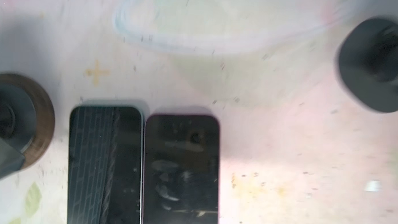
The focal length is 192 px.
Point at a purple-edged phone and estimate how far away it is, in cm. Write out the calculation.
Location: (180, 180)
Endpoints: (143, 198), (218, 199)
Apparent span = √((218 − 143)² + (199 − 198)²) = 75 px
Actual span ≈ 7.2 cm
Distance from the camera = focal length × actual span / apparent span = 192 × 7.2 / 75 = 18.4 cm
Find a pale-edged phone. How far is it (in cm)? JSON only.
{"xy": [103, 174], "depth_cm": 18.7}
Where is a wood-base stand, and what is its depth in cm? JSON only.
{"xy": [38, 126], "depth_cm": 19.0}
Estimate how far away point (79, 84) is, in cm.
19.9
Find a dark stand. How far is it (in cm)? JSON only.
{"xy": [371, 70], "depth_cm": 18.7}
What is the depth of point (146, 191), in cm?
18.6
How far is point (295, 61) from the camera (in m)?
0.19
